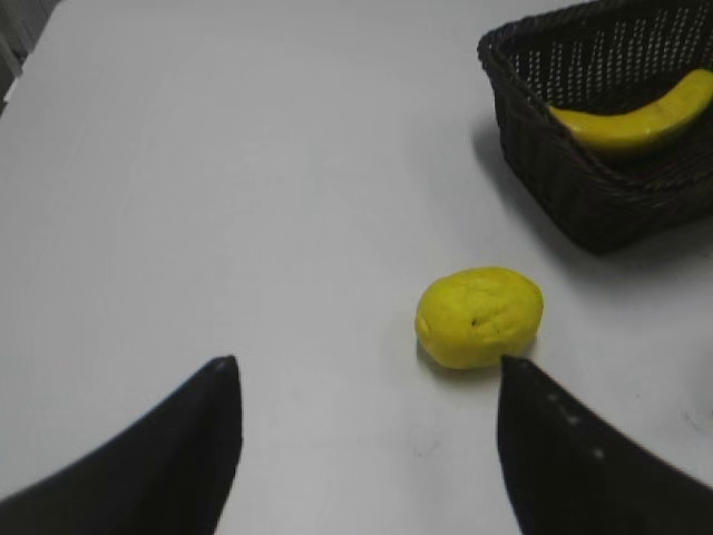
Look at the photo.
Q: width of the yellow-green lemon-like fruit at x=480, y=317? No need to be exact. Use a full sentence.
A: Width-wise, the yellow-green lemon-like fruit at x=480, y=317 comes in at 8 centimeters.
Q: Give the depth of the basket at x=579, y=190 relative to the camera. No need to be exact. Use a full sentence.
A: The basket at x=579, y=190 appears at a camera distance of 36 centimeters.
